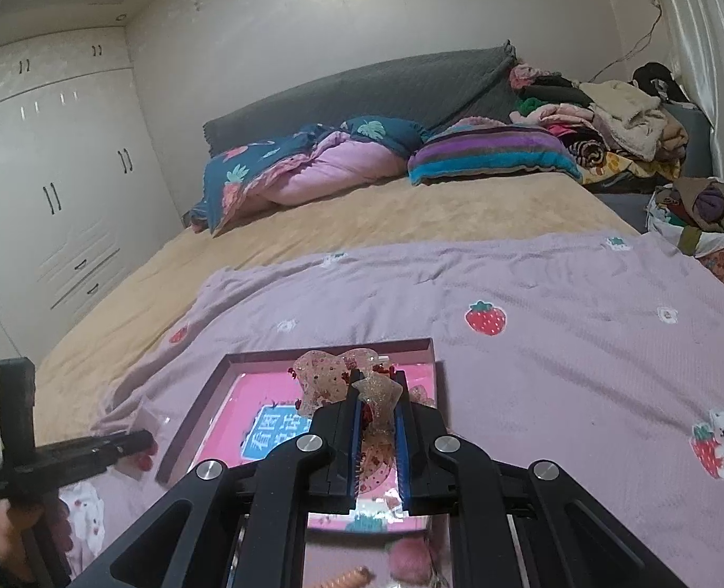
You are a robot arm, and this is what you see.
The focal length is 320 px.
**distance camera the spot at <461, 97>**
~1.58 m

**I want to know how far the spot at <189, 164> is from the camera.**
~2.32 m

**What is the depth value of the spot at <111, 263>?**
~1.91 m

**Need to know if the spot at <255, 428> is further from the camera than the spot at <294, 195>. Return a boolean.**
false

**I'd like the distance from the camera to the spot at <319, 28>.**
~1.63 m

